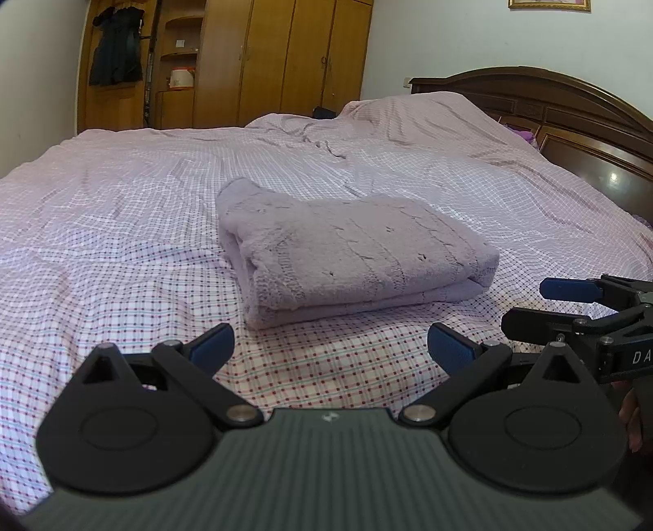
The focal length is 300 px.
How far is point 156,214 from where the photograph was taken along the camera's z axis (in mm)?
339

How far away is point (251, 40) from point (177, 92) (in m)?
0.860

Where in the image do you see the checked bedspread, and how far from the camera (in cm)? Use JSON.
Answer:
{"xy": [122, 253], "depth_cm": 25.0}

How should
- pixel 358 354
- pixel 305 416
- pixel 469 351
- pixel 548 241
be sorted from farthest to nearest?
pixel 548 241 > pixel 358 354 > pixel 469 351 > pixel 305 416

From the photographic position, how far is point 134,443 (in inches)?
1.76

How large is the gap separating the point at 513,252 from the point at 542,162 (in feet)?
2.704

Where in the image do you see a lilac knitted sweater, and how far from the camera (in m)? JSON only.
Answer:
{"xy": [350, 253], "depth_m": 0.214}

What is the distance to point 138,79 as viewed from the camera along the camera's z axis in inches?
82.11

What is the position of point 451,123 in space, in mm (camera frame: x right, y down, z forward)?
(568, -628, 1264)

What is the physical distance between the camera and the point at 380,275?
8.00 inches

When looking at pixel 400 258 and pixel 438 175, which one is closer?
pixel 400 258

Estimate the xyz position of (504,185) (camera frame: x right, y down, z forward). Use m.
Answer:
(0.489, -0.205, 0.747)

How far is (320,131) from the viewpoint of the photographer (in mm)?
1325

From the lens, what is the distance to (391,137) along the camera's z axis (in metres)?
1.390

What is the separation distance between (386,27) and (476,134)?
2236mm

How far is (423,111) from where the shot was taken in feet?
4.512

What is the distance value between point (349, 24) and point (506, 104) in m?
2.245

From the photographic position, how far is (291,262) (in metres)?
0.191

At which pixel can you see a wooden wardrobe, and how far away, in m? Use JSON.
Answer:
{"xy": [265, 61], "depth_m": 2.534}

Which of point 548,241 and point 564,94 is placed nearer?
point 548,241

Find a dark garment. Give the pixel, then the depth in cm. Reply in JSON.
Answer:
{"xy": [116, 44], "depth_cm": 182.1}

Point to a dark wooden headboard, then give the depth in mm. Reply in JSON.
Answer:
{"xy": [571, 106], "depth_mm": 1055}
